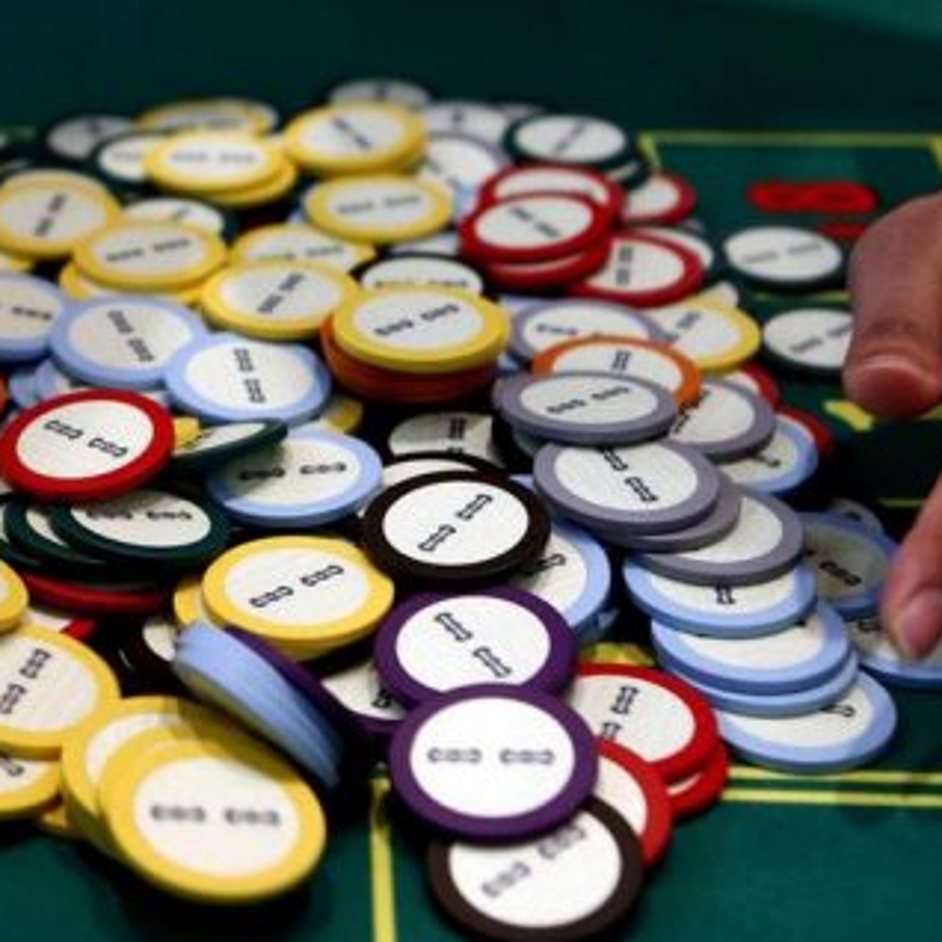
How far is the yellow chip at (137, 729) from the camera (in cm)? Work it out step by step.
Edge pixels: (71, 828), (200, 704)
Physical size ≈ 3.4 cm
Apparent size = √((200 - 71)² + (828 - 704)²) = 179 px
Focal length ≈ 2260 px
Distance = focal length · physical size / apparent size = 2260 · 3.4 / 179 = 42.9 cm
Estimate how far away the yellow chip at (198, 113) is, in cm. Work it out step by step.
Edge pixels: (137, 117), (279, 118)
Physical size ≈ 4.3 cm
Apparent size = √((279 - 137)² + (118 - 117)²) = 142 px
Distance = focal length · physical size / apparent size = 2260 · 4.3 / 142 = 68.4 cm
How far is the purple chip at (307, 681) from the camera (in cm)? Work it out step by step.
Edge pixels: (249, 633), (365, 747)
Physical size ≈ 3.0 cm
Apparent size = √((365 - 249)² + (747 - 633)²) = 163 px
Distance = focal length · physical size / apparent size = 2260 · 3.0 / 163 = 41.6 cm
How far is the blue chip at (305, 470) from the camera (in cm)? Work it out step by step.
Edge pixels: (231, 520), (370, 445)
Physical size ≈ 3.5 cm
Apparent size = √((370 - 231)² + (520 - 445)²) = 158 px
Distance = focal length · physical size / apparent size = 2260 · 3.5 / 158 = 50.1 cm
